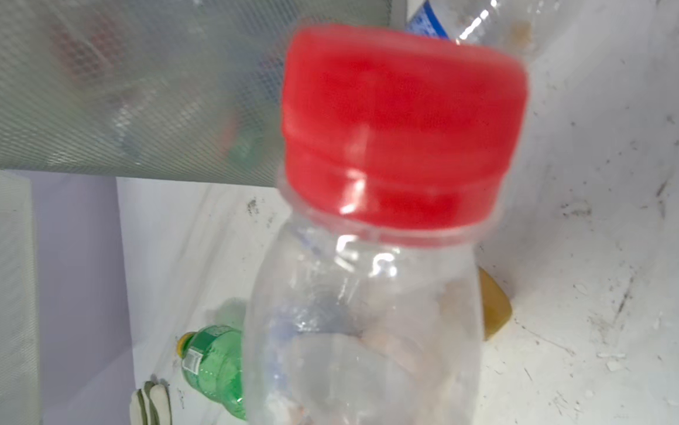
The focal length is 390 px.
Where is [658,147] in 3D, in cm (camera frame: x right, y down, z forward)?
(14.4, -2.7, 17.2)

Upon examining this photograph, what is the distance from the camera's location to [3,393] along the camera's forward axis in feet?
1.510

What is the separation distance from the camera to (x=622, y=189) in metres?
0.180

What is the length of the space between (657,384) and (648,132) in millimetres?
106

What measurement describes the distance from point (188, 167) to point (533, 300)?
215 millimetres

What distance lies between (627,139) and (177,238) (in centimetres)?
50.8

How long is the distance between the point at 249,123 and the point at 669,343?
0.234m

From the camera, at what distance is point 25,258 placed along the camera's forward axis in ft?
1.762

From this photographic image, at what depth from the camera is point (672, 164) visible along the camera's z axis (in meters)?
0.168

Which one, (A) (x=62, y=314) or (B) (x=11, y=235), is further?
(A) (x=62, y=314)

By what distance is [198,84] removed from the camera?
8.00 inches

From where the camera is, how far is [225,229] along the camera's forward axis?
0.451m

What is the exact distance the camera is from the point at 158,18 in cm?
17.8

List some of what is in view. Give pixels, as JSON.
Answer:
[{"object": "red cap", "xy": [404, 121]}]

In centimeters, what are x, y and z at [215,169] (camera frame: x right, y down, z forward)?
(-8.0, -2.5, 26.3)

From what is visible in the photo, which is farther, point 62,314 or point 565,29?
point 62,314

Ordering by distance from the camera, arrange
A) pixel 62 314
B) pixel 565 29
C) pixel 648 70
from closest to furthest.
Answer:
pixel 648 70, pixel 565 29, pixel 62 314

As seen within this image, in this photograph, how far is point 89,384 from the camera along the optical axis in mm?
622
